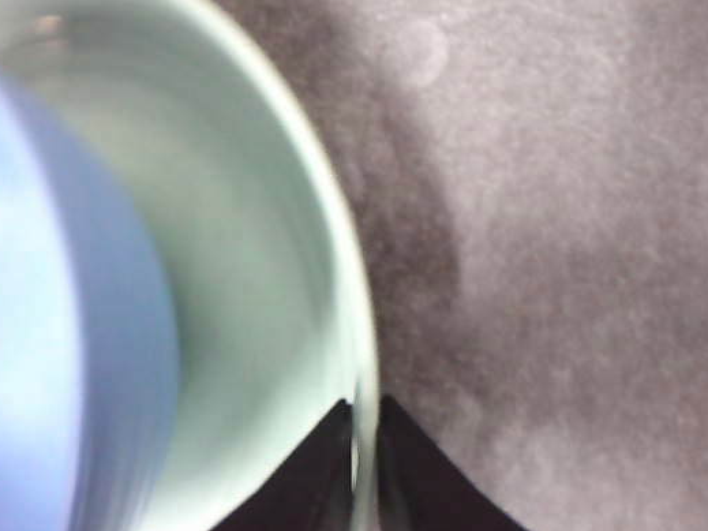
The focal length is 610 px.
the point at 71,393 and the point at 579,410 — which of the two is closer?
the point at 579,410

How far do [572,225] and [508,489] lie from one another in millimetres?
57

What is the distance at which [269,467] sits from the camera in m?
0.14

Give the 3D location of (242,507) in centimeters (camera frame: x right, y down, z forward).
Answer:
(-1.5, 3.2, 8.2)

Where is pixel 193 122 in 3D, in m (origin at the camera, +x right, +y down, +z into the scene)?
(-0.039, -0.035, 0.152)

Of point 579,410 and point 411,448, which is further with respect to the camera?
point 579,410

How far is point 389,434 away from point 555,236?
0.06 meters

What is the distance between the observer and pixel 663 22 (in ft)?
0.41

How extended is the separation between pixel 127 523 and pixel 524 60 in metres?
0.13

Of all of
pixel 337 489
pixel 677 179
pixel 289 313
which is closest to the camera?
pixel 337 489

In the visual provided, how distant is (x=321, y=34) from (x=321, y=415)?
9.1cm

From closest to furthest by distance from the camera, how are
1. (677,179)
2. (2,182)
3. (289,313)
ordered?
(677,179), (289,313), (2,182)

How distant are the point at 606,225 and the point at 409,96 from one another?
5.2cm

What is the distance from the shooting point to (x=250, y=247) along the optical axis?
0.15 metres

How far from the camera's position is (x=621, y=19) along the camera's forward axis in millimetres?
127

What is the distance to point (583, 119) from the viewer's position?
128 millimetres

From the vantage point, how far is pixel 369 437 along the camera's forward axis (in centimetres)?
11.6

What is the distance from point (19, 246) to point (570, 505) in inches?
5.85

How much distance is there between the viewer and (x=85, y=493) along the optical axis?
108 mm

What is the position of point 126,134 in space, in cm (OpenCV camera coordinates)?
(-5.8, -3.3, 15.9)

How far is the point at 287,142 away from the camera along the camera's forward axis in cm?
14.0

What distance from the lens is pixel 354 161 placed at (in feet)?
0.48

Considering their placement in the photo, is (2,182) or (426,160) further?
(2,182)
